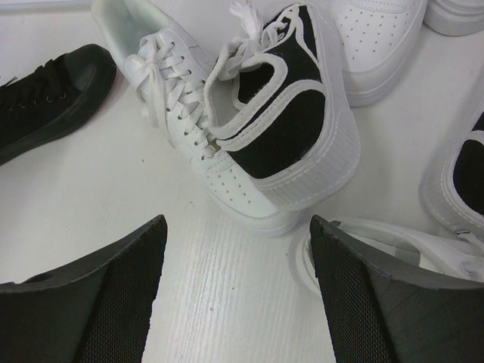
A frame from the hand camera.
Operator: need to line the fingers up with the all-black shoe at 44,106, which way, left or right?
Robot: left
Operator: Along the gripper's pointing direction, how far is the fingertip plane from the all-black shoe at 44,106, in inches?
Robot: 8.9
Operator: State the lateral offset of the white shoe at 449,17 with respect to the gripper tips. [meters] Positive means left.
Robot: -0.207
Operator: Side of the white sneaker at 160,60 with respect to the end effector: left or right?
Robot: left
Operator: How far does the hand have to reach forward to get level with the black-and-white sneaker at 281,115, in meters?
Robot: 0.054
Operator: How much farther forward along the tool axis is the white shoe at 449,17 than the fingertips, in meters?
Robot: 0.225
